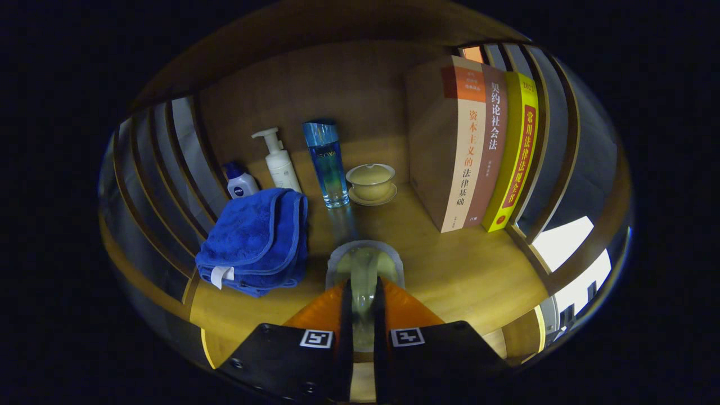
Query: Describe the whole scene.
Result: Several everyday items sit on a wooden surface against a wooden back panel, seen through a wide fisheye lens. A folded blue cloth and a few toiletry bottles are on the left, a lidded bowl on a saucer is near the middle, and thick books with Chinese titles stand on the right. A black and orange gripper reaches in from the bottom, with a pale, rounded object at its fingertips.
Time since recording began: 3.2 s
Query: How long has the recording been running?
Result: 3.2 s
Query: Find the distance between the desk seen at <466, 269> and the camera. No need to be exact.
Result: approx. 21 cm
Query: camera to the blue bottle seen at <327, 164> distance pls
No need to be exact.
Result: approx. 30 cm
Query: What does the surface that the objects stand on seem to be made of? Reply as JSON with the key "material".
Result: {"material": "wood"}
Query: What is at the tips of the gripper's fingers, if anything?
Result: A pale, rounded, cup-like object
